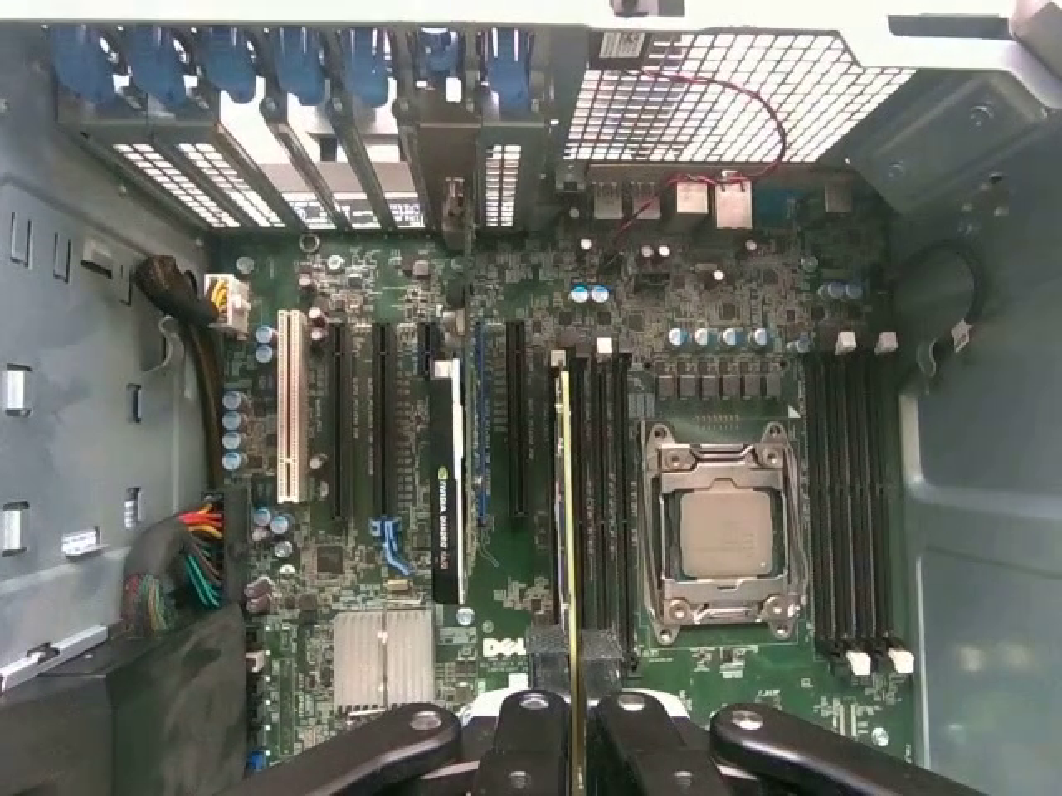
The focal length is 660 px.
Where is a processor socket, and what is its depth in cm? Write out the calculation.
Pixel: (727, 536)
Opposite edges: (717, 444), (727, 622)
Apparent span = sqrt((727 - 717)^2 + (622 - 444)^2) = 178 px
Actual span ≈ 8.2 cm
Depth = focal length * actual span / apparent span = 660 * 8.2 / 178 = 30.4 cm
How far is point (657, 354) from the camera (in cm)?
31.5
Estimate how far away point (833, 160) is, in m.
0.28
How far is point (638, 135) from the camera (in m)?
0.26
